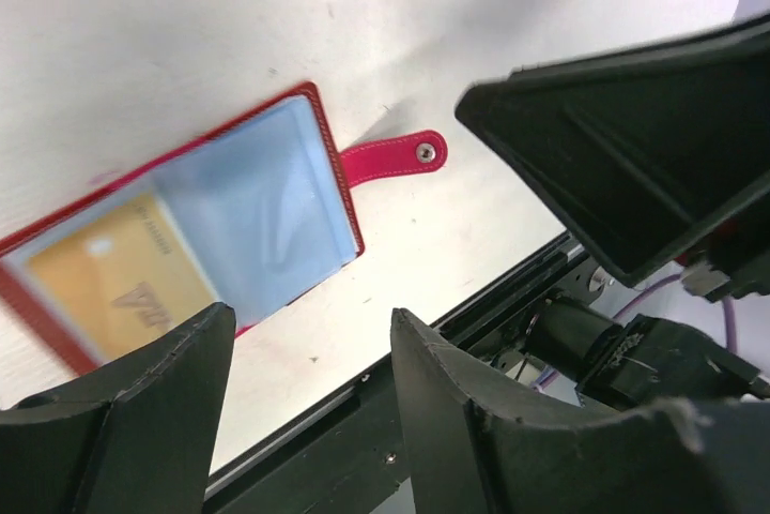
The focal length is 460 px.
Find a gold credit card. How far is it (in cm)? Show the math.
Position in the image: (119, 275)
Endpoints: (65, 313), (182, 245)
Size in pixels = sqrt((182 - 65)^2 + (313 - 245)^2) = 135 px
Real size ≈ 5.7 cm
Depth = focal length * real size / size in pixels = 460 * 5.7 / 135 = 19.4 cm
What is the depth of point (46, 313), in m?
0.193
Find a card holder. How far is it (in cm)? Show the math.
Position in the image: (222, 225)
Endpoints: (35, 329), (344, 170)
Size in pixels = sqrt((344 - 35)^2 + (329 - 170)^2) = 348 px
Real size ≈ 16.1 cm
Depth = focal length * real size / size in pixels = 460 * 16.1 / 348 = 21.3 cm
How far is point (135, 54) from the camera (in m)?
0.173
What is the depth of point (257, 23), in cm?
19.1
